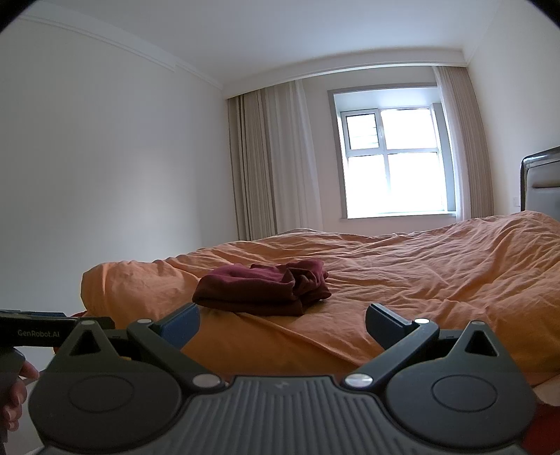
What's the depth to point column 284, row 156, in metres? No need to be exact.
3.18 metres
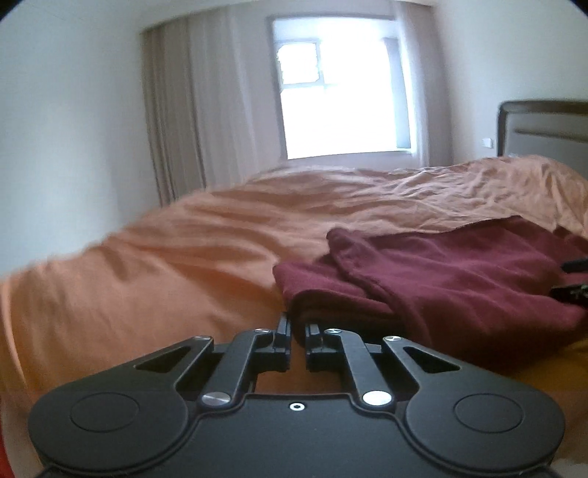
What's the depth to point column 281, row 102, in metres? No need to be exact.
2.55 metres
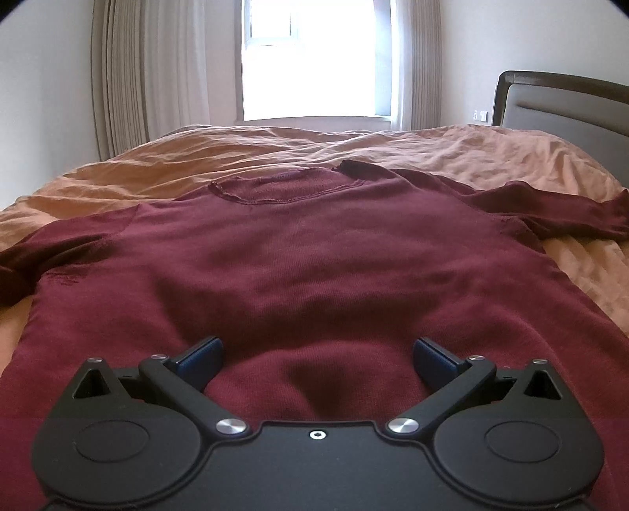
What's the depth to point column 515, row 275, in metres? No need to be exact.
0.17 metres
